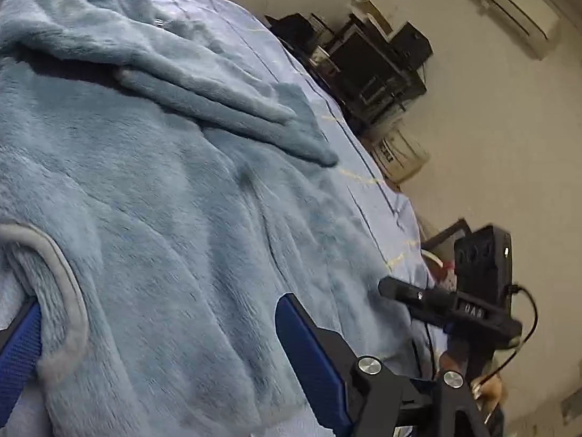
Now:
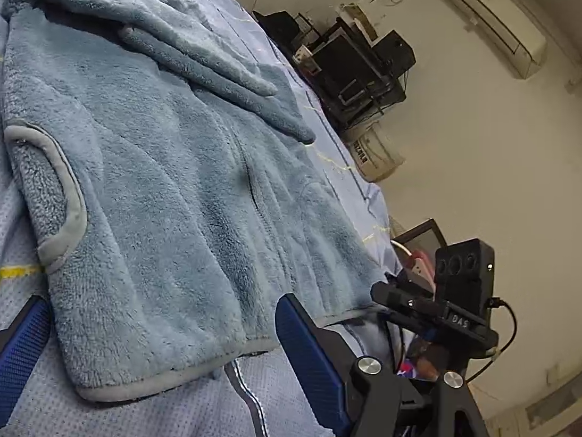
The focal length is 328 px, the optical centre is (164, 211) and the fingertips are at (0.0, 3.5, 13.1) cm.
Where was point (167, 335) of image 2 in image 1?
[173, 433]
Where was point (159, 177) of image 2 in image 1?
[164, 256]
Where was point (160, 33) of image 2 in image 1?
[160, 72]
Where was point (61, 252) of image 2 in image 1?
[60, 372]
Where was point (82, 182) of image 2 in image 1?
[85, 287]
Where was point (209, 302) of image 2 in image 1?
[219, 391]
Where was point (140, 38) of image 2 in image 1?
[138, 80]
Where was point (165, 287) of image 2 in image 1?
[171, 382]
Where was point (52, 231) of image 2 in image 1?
[51, 350]
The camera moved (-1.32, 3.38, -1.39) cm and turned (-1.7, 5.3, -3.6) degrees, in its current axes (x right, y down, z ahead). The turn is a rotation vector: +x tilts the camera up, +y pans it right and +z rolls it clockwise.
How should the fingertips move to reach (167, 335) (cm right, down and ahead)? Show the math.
Same point in image 1: (173, 433)
Lens distortion: too large to triangulate
Estimated depth ~ 12.5 cm
Right of the camera ~ 0.1 cm
Down from the camera ~ 5.0 cm
From the fingertips = (right, down, depth) - fingertips = (0.1, 5.0, 12.5) - (0.0, 3.5, 13.1) = (0.1, 1.5, -0.6) cm
Would closing now pinch that exact spot? maybe
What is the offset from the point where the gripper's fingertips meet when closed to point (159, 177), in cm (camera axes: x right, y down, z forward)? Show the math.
Same point in image 1: (164, 256)
Lens distortion: small
Corrected for the turn = (164, 256) rotated by (1.7, -5.3, 3.6) degrees = (131, 245)
Shift in y = 245 - 177 = 68 px
Pixels from centre = 245 - 211 = 34 px
Depth = (focal length * move down - pixels from centre * move ahead) / shift = (328 * 3.38 - 34 * (-1.39)) / 68 = (1108.64 - (-47.26)) / 68 = 1155.9 / 68 = 17.0 cm
Right of the camera = (x - centre x) * depth / focal length = (159 - 164) * 17.0 / 328 = -0.3 cm
Down from the camera = (y - centre y) * depth / focal length = (177 - 211) * 17.0 / 328 = -1.8 cm
From the fingertips = (right, down, depth) - fingertips = (-0.3, -1.8, 17.0) - (0.0, 3.5, 13.1) = (-0.3, -5.3, 3.9) cm
Would closing now pinch that exact spot? no
